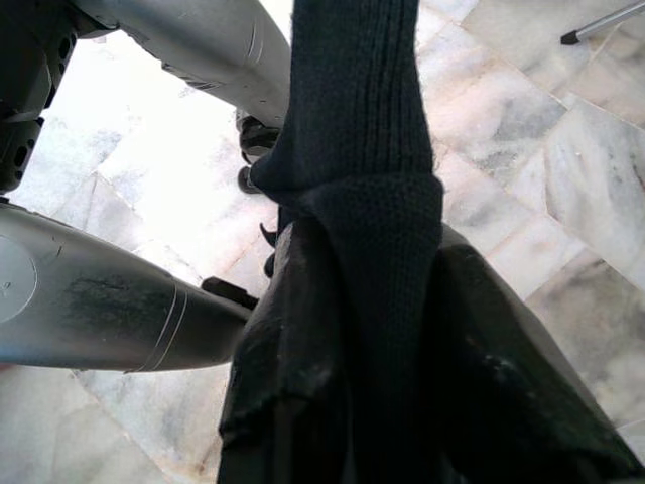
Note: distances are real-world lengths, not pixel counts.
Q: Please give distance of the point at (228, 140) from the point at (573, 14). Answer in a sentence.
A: A straight line from the point at (228, 140) to the point at (573, 14) would be 87.1 cm long.
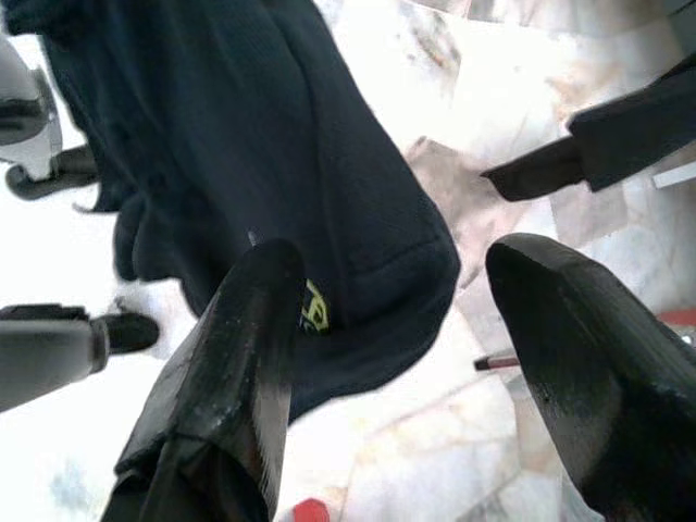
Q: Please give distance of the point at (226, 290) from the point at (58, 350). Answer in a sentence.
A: A straight line from the point at (226, 290) to the point at (58, 350) would be 40.4 cm long.
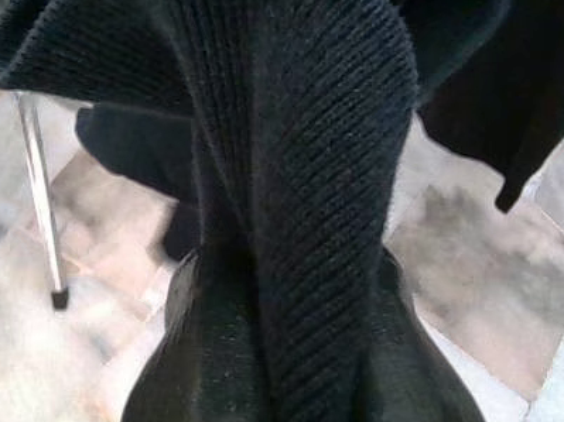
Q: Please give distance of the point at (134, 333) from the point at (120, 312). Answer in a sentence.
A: A straight line from the point at (134, 333) to the point at (120, 312) would be 4.6 cm long.
